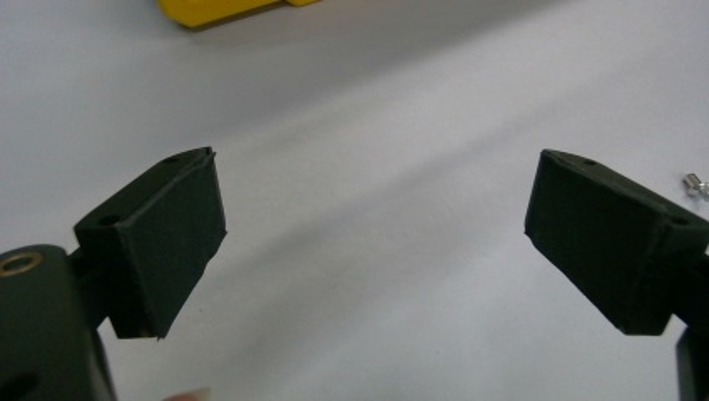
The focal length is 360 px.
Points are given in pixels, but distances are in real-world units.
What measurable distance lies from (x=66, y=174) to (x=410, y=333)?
171 mm

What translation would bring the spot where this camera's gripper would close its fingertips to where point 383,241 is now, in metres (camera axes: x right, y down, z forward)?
(0.008, 0.023, 0.056)

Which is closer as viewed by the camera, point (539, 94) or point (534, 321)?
point (534, 321)

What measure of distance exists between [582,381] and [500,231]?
6.7cm

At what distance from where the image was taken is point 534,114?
8.04 inches

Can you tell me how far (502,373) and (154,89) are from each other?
8.50 inches

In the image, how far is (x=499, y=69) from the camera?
8.61 inches

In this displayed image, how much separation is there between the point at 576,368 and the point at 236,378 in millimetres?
134

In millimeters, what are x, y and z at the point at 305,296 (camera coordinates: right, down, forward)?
(-20, 40, 150)

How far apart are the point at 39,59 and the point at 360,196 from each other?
0.635 feet

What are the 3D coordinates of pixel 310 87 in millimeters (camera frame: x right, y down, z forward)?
(-25, -63, 202)

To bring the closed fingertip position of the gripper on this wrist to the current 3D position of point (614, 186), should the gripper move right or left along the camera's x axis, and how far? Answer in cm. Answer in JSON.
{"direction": "right", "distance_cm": 4.7}

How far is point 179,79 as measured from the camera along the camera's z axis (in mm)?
198

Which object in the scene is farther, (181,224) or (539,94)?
(539,94)

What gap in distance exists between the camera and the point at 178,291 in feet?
0.25

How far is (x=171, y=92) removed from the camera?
0.635 ft

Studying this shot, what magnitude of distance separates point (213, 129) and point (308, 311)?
0.10m

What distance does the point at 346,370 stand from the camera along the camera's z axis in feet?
0.46

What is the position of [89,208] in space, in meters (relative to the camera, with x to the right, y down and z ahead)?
(-0.118, 0.003, 0.161)

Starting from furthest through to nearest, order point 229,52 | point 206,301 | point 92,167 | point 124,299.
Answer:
1. point 229,52
2. point 92,167
3. point 206,301
4. point 124,299

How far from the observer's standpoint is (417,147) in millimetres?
188

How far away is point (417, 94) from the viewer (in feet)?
0.67

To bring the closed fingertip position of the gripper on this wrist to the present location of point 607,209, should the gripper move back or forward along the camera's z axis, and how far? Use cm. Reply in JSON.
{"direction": "back", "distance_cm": 3.5}

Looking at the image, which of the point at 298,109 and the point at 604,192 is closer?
the point at 604,192

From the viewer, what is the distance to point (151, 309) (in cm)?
6.9

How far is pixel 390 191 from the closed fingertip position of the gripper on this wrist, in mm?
69

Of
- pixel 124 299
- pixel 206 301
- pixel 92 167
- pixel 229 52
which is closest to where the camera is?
pixel 124 299
